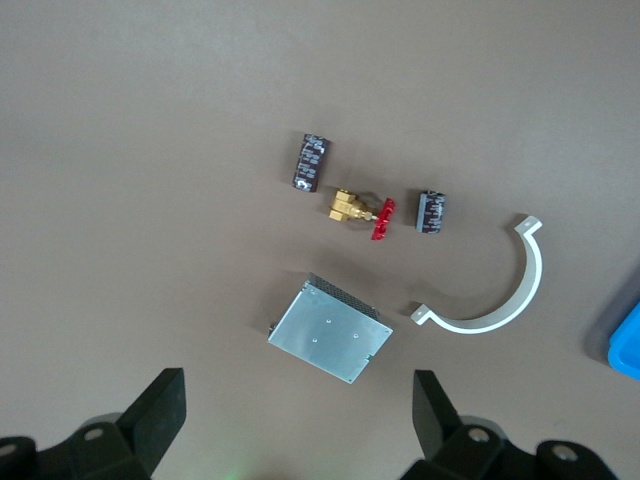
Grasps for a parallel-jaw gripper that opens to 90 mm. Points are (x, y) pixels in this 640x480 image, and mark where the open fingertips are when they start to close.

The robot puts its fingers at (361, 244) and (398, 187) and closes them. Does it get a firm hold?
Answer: Yes

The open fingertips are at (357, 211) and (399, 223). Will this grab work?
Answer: Yes

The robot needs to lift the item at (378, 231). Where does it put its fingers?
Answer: [[364, 211], [393, 221]]

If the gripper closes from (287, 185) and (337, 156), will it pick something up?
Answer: Yes

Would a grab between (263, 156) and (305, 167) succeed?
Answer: No

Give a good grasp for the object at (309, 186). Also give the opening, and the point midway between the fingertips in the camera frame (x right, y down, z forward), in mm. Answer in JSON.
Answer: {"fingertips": [[289, 156], [329, 167]], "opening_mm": 48, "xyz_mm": [-16, -96, 453]}

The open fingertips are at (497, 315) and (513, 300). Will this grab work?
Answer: No

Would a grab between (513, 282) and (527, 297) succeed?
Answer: Yes

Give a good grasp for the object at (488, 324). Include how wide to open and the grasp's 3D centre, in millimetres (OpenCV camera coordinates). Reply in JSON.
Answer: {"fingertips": [[507, 284], [543, 276]], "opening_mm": 48, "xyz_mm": [269, 48, 513]}

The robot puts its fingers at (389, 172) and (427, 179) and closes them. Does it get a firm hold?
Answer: No

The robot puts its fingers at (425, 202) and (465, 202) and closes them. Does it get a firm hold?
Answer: No

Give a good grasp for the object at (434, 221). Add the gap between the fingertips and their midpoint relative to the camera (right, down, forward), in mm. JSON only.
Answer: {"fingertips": [[407, 208], [445, 211]], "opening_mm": 48, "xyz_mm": [127, -42, 476]}

